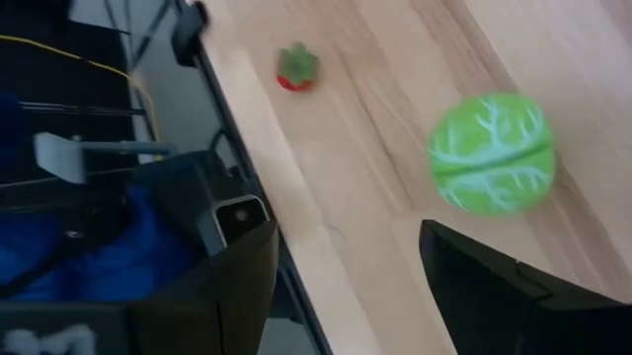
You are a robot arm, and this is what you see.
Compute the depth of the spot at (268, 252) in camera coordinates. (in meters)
Approx. 0.090m.
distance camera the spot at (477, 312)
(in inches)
Approx. 2.9in.
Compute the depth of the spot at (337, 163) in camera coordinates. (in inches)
Approx. 8.5in.
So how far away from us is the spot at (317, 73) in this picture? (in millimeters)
Approx. 215mm.
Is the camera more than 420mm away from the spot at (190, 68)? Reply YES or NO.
NO.
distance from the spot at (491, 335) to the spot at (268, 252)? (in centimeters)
Approx. 5.7cm.
